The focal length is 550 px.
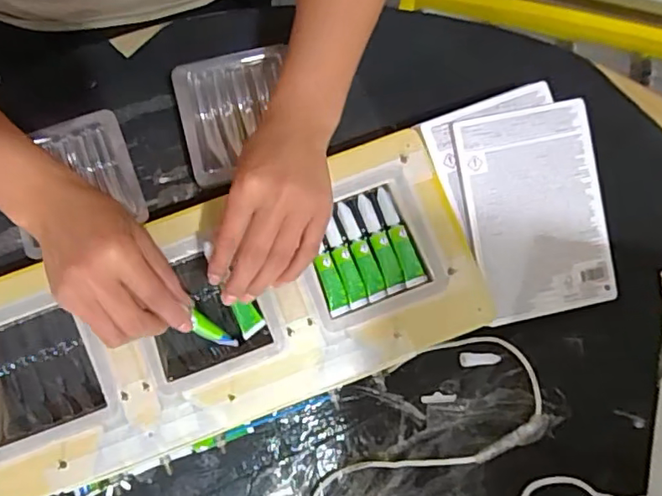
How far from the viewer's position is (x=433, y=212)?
464 mm

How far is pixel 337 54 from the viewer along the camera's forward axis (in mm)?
389

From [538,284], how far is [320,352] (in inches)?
7.64

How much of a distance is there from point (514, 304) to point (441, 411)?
107 millimetres

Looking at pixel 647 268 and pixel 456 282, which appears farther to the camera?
pixel 647 268

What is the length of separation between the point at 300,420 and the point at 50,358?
0.679 ft

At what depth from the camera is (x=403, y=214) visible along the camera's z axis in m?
0.462

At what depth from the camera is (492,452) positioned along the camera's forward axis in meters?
0.477

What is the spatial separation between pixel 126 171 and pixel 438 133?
260mm

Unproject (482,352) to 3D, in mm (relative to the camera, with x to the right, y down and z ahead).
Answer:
(121, 87, 498)

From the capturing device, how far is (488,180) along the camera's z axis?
1.557 ft

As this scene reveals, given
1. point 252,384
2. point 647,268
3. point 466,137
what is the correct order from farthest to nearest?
1. point 647,268
2. point 466,137
3. point 252,384

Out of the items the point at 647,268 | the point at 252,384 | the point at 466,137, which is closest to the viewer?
the point at 252,384

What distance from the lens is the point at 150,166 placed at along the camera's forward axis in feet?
1.516

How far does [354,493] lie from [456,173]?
27.2 cm

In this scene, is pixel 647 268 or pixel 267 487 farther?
pixel 647 268

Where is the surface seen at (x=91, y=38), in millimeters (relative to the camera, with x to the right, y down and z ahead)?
(-219, -191, 468)

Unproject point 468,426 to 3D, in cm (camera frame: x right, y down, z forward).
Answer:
(10.8, 14.6, 49.0)

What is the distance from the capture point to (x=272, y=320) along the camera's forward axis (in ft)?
1.416

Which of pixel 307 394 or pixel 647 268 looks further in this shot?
pixel 647 268

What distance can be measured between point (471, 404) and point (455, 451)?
4.1cm

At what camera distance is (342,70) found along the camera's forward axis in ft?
1.304

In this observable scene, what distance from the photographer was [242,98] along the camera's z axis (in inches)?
18.07
